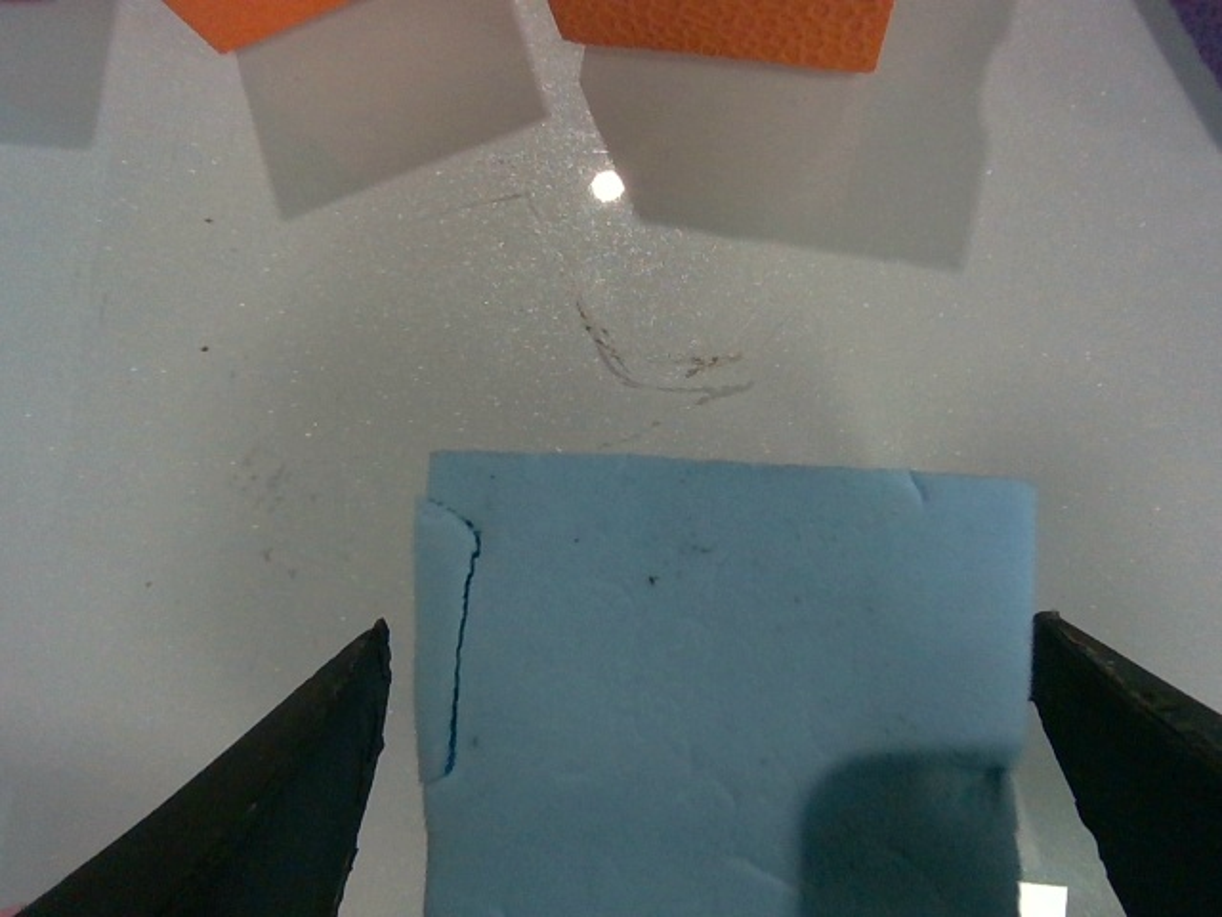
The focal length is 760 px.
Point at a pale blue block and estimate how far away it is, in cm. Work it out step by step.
Position in the image: (726, 652)
Edge pixels: (415, 684), (1030, 684)
Size in the image = 1030 − 415 = 615 px
Actual size ≈ 6.0 cm
Distance from the camera = focal length × actual size ÷ size in the image = 760 × 6.0 ÷ 615 = 7.4 cm
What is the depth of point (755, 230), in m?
0.143
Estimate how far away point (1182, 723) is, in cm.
7.6
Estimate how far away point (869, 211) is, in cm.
14.0
